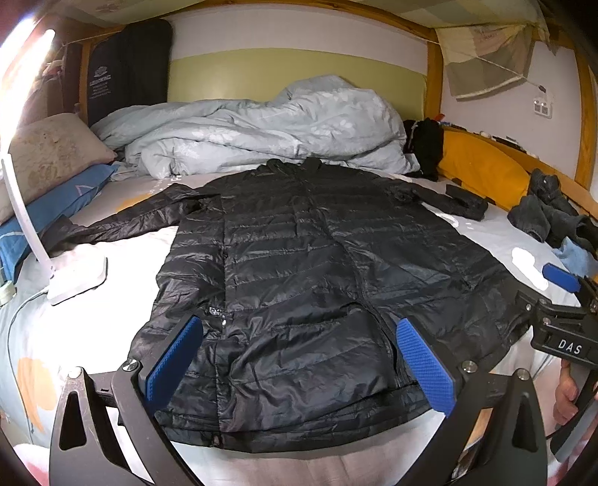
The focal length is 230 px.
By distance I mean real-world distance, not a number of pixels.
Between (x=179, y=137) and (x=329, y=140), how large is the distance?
1.729ft

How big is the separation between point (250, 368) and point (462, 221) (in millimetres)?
565

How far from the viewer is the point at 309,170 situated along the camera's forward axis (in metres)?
0.658

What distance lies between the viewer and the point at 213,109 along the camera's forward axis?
29.70 inches

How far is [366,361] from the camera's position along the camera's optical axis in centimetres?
17.2

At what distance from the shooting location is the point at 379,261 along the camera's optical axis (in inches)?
12.33

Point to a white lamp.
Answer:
(75, 276)

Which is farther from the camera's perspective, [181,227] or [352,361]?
[181,227]

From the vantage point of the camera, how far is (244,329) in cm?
21.6

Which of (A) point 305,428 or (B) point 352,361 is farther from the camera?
(B) point 352,361

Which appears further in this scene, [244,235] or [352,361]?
[244,235]

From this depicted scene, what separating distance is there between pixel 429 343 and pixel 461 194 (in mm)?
677

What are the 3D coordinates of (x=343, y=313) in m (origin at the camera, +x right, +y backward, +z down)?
(0.048, -0.232, 0.068)

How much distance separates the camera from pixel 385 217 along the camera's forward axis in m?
0.439

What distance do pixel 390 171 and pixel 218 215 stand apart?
0.664 metres

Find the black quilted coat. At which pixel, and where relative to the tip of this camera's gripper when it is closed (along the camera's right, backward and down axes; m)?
(318, 269), offset (0.026, -0.154, -0.010)

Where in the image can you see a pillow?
(52, 149)

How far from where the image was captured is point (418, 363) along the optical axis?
8.0cm

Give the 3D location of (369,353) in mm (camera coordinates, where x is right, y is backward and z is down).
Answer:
(62, -178, 90)

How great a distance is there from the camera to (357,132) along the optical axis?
0.729 meters
